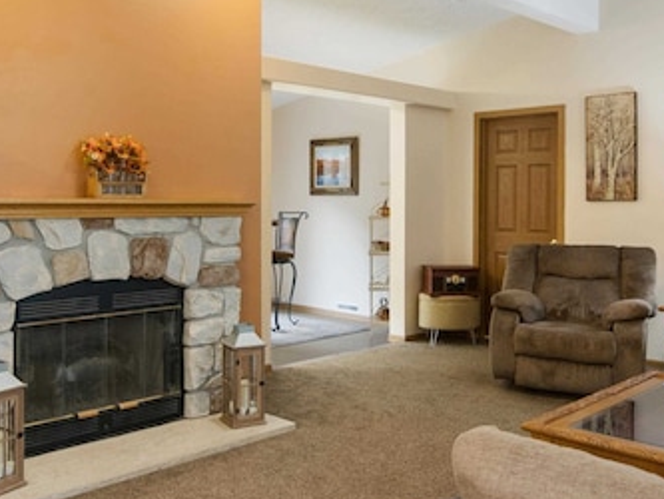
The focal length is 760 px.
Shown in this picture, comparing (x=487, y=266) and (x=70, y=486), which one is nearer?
(x=70, y=486)

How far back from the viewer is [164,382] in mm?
4166

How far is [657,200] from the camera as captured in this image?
5.72 m

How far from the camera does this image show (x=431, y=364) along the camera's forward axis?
5842 mm

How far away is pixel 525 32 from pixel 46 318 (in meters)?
4.70

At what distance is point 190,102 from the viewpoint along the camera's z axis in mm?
4314

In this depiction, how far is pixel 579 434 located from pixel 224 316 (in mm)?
2261

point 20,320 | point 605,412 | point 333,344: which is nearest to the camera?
point 605,412

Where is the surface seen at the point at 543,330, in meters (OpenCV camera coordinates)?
(1.34, 0.51, 4.88)

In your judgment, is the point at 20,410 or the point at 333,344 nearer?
the point at 20,410

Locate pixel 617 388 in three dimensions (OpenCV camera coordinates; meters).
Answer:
(1.23, 0.59, 3.33)

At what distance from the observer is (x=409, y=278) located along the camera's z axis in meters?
6.79

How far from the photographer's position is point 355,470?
3.56 meters

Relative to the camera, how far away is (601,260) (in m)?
5.36

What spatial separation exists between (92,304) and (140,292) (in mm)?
272

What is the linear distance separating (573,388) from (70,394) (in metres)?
2.97

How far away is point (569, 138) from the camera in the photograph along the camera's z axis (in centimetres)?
622

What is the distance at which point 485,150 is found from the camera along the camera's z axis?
6903 millimetres

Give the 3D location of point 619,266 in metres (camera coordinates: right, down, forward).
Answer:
(1.99, 0.11, 5.29)

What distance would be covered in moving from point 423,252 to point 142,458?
384 centimetres

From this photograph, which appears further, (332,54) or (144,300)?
(332,54)

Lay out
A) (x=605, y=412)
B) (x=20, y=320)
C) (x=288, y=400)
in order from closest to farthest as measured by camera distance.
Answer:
(x=605, y=412)
(x=20, y=320)
(x=288, y=400)

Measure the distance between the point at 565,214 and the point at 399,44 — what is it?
89.6 inches
